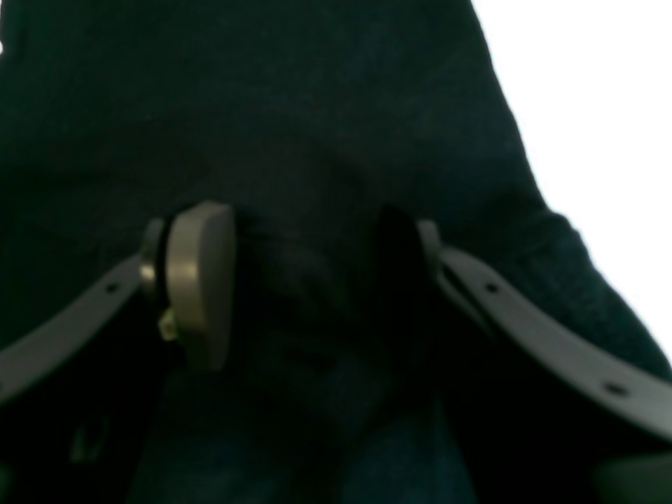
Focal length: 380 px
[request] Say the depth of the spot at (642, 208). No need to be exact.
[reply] 146 mm
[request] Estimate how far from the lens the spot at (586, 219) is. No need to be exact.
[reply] 149 mm
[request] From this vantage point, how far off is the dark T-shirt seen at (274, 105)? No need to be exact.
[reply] 132 mm
